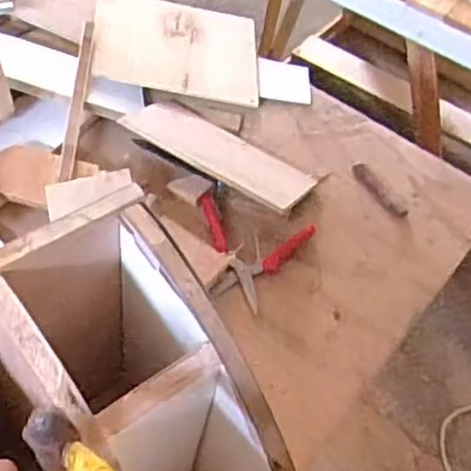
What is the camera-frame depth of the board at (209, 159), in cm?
102.6
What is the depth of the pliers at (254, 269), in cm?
94.4
